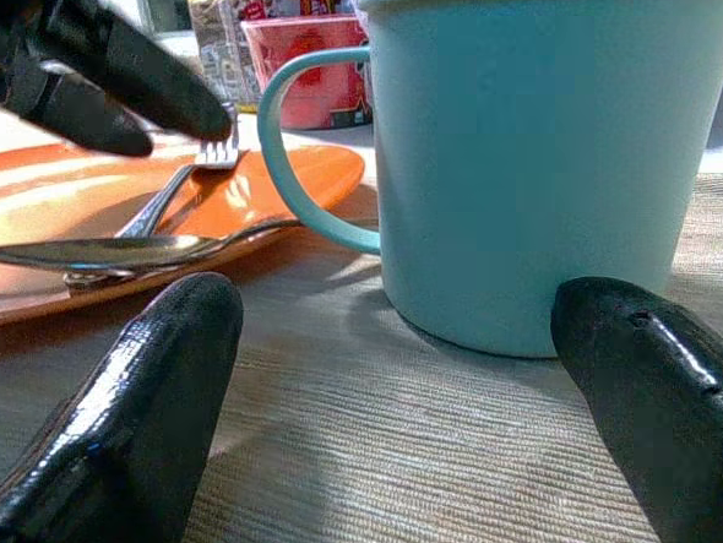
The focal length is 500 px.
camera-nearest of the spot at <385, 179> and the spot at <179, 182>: the spot at <385, 179>
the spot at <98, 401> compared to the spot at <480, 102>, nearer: the spot at <98, 401>
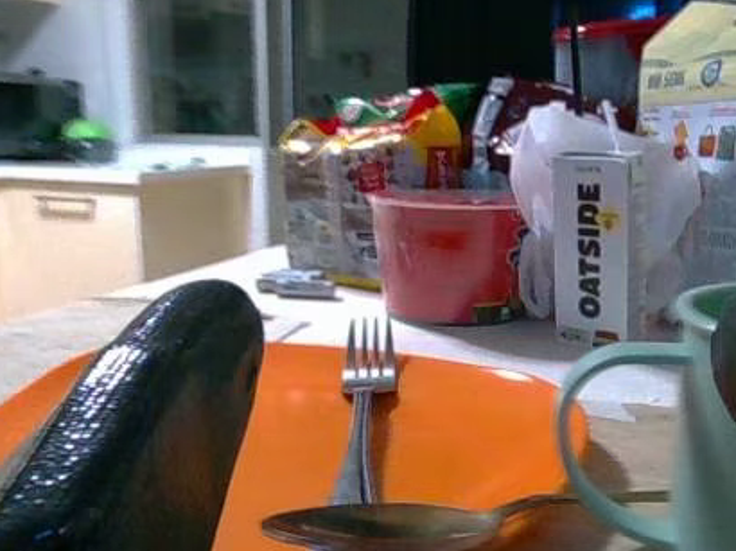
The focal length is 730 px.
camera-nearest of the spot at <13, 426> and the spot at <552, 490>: the spot at <552, 490>
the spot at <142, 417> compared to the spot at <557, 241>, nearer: the spot at <142, 417>
